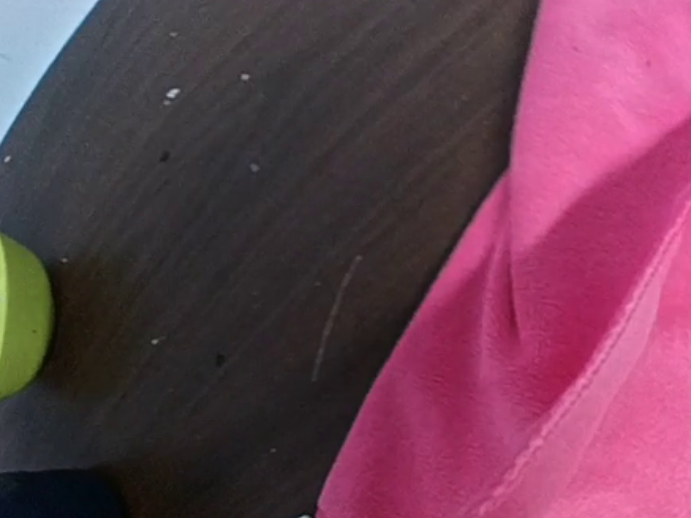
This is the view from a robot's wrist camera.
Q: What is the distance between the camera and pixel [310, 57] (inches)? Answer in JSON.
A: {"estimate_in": 9.9}
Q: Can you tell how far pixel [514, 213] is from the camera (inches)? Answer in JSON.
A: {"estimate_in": 7.0}
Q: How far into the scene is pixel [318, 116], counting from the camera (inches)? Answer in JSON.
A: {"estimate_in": 9.5}
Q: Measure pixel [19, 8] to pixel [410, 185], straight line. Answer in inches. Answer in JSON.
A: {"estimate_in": 15.4}
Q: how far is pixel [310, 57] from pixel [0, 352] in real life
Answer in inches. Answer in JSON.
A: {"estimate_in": 9.0}
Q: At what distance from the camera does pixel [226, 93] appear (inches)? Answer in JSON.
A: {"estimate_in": 10.8}
